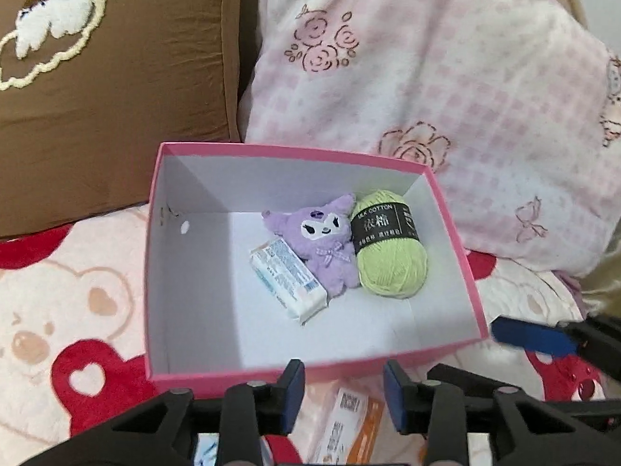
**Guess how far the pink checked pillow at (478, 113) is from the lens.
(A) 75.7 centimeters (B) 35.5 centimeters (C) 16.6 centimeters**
B

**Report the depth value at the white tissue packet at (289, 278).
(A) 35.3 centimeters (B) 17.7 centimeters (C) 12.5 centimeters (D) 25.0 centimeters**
A

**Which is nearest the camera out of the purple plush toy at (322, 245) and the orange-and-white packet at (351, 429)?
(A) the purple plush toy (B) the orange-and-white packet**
B

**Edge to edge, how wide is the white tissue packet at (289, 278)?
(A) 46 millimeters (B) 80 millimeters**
A

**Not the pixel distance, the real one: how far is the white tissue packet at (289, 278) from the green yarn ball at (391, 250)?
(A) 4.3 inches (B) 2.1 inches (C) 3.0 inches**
A

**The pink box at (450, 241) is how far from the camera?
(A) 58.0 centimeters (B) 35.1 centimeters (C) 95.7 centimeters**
B

